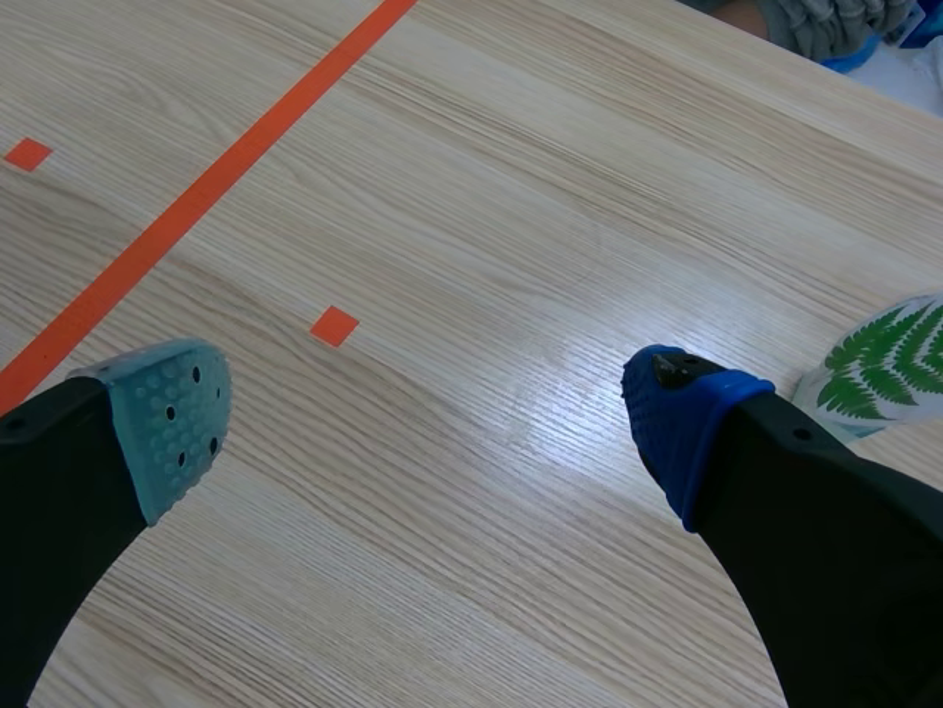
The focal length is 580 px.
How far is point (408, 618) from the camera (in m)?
0.264
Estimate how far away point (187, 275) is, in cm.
32.2
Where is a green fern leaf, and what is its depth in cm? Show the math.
Pixel: (843, 394)
Edge pixels: (823, 389), (875, 404)
Span in the image = √((875 - 823)² + (404 - 389)²) = 54 px
Real span ≈ 2.7 cm
Distance from the camera = focal length × real span / span in the image = 580 × 2.7 / 54 = 29.0 cm
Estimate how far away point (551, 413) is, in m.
0.314
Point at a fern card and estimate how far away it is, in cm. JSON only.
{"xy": [878, 379], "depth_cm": 27.9}
